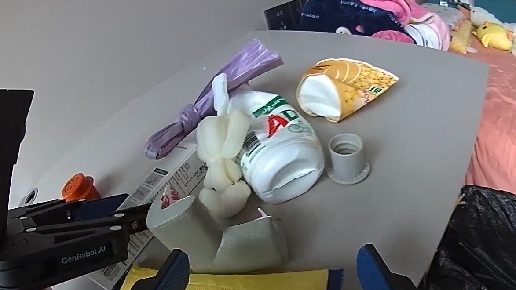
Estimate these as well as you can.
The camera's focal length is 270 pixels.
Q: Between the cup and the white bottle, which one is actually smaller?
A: the cup
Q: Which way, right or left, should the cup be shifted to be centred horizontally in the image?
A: left
